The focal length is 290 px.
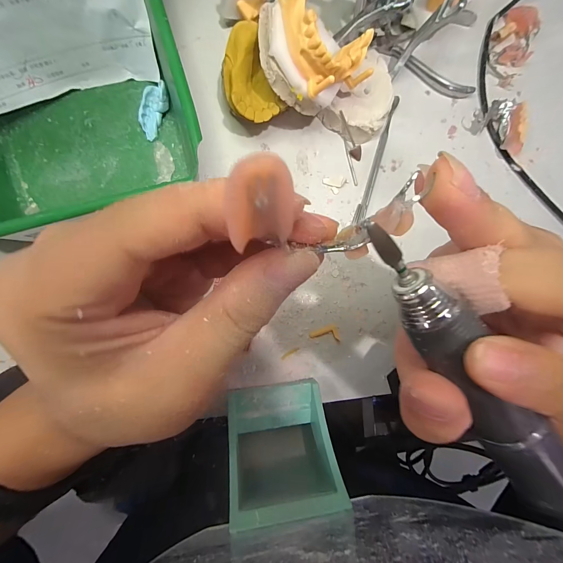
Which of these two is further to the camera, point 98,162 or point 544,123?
point 544,123

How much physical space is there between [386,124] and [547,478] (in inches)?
10.87

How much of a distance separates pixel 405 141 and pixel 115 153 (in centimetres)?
25.7

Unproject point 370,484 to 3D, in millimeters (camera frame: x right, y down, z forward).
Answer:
(97, 220, 313)

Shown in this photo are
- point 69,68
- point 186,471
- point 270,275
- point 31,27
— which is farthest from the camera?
point 186,471

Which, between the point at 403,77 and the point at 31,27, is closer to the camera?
the point at 31,27

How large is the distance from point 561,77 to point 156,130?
0.412 m

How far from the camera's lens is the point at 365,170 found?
267 millimetres

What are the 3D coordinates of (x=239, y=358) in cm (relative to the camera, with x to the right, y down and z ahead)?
(-3.6, 6.5, 24.5)

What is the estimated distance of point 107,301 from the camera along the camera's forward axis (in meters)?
0.078

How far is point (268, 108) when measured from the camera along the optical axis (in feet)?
0.745

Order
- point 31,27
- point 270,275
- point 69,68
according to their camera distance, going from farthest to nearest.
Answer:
point 69,68, point 31,27, point 270,275

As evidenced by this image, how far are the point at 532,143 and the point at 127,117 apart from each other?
1.274 feet

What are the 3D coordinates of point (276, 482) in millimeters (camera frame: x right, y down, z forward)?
(-5, 198, 285)

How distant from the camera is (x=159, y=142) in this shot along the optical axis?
0.783 ft

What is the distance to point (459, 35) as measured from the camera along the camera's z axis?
0.951ft

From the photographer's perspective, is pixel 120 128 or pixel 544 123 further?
pixel 544 123

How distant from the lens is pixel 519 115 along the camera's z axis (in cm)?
27.6

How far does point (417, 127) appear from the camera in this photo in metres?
0.278

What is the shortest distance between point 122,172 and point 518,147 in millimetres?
361

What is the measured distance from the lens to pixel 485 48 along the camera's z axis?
11.42 inches

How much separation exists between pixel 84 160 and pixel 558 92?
0.461m

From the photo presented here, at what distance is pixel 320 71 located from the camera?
20.1 cm
